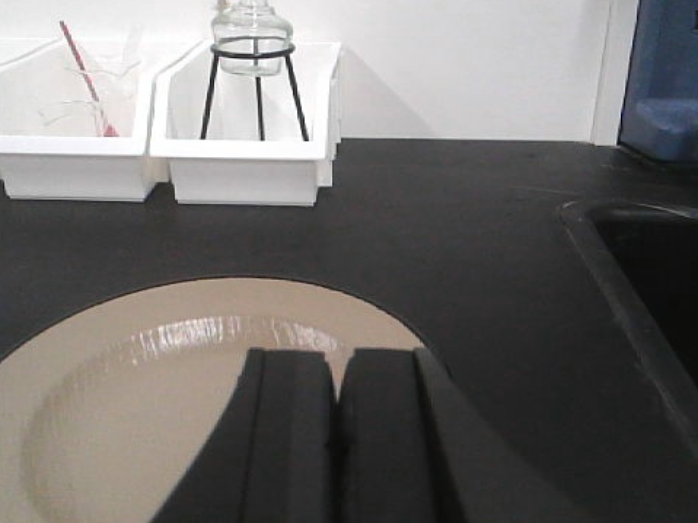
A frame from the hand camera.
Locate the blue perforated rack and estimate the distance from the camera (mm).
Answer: I don't see any blue perforated rack in this image.
